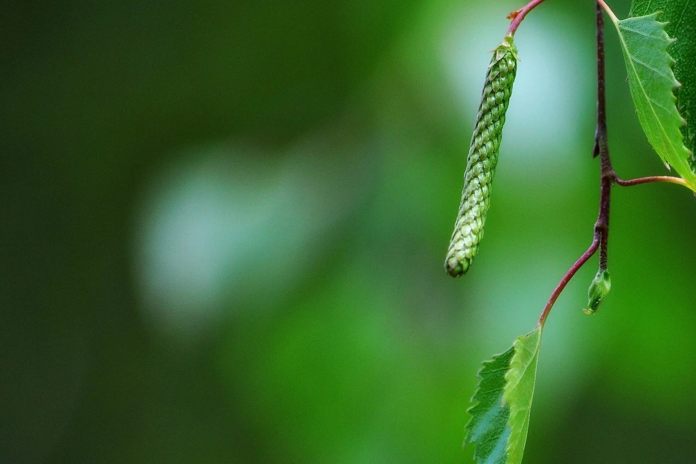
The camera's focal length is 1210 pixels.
Depth to the serrated green leaf at (655, 88), please. Report lengths in m. Just the number. Answer: 0.14
Guess how far the textured catkin scale at (482, 159) is from the lens. Report lengths in m. Just the number. Answer: 0.15
How far into the scene is the thin branch stem at (568, 279), counting from the camera? Report lengths in m. Just the number. Answer: 0.15
Estimate how far the textured catkin scale at (482, 159) lies from the thin branch stem at (568, 279) in the physical scene. Report lengths in m. Just the number. Answer: 0.02
